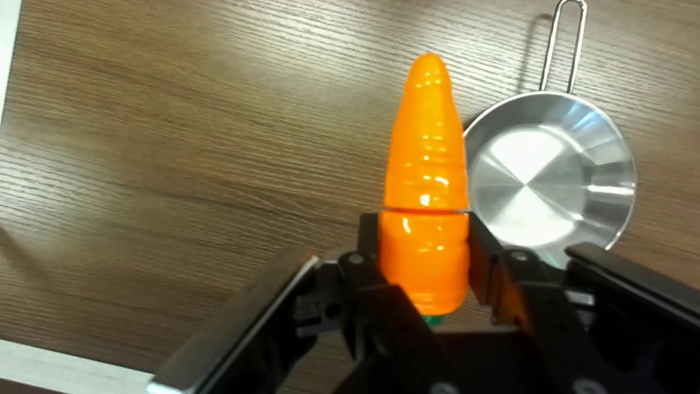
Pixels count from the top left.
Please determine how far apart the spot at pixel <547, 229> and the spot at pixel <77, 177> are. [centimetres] 38.4 cm or so.
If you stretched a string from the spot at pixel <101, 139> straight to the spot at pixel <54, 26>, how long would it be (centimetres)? 9.5 cm or so.
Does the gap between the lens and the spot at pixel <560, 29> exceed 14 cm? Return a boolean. True
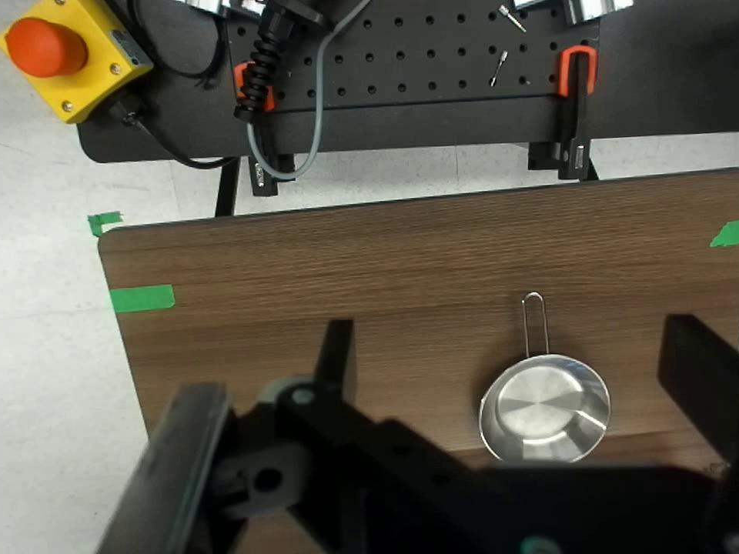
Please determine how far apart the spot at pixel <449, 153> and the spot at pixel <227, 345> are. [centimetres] 74.1 cm or so.
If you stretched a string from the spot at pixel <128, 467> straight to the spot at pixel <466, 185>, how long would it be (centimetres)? 112.0 cm or so.
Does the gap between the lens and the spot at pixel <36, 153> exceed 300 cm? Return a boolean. False
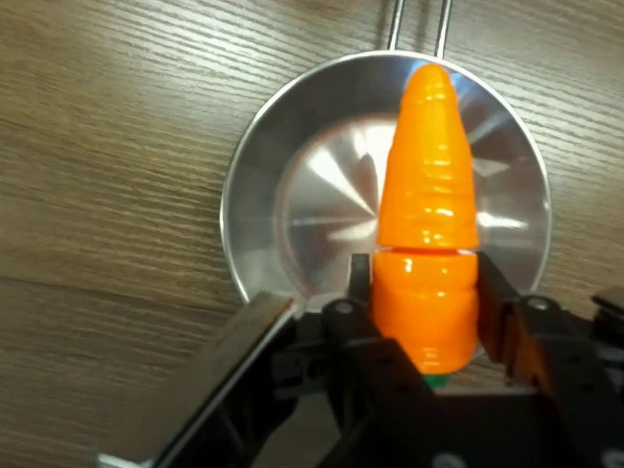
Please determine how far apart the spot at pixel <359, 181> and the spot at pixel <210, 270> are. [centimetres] 8.0 cm or so.
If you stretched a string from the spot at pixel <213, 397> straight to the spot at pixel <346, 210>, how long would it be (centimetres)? 14.0 cm or so.
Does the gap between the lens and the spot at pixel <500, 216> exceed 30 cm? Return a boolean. False
